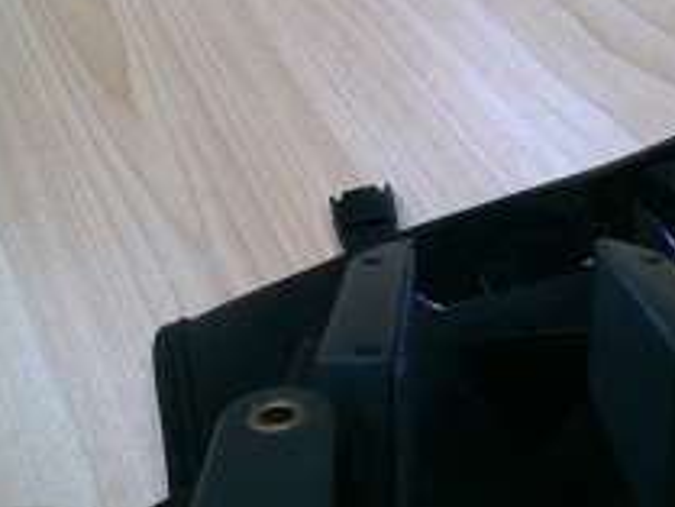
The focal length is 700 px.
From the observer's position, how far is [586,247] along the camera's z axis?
0.115 meters

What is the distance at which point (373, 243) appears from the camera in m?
0.149

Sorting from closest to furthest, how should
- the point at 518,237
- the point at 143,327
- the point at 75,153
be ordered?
1. the point at 518,237
2. the point at 143,327
3. the point at 75,153

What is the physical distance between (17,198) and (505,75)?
11.9cm

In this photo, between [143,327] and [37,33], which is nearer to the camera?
[143,327]

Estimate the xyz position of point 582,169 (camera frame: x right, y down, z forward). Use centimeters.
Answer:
(5.5, -1.9, 15.0)

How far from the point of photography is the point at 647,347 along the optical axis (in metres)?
0.073

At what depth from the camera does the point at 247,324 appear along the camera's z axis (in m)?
0.126

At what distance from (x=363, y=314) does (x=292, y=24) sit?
13.0 cm

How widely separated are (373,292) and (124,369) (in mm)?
81

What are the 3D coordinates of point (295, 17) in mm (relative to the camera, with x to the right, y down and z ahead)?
(-10, -62, 189)

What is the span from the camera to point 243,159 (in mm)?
169

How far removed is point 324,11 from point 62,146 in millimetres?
74

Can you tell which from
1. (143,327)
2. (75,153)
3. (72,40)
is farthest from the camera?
(72,40)

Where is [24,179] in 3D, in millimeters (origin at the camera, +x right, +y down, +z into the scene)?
(-73, -18, 179)

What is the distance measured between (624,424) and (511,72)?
10.9 cm

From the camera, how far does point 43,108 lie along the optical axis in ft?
0.621

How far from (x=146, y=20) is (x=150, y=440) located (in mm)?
115

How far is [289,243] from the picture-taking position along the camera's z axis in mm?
156

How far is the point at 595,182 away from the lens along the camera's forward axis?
0.127 metres

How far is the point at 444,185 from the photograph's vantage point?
0.510 ft

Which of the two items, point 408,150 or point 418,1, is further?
point 418,1

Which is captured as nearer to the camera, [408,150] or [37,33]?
[408,150]
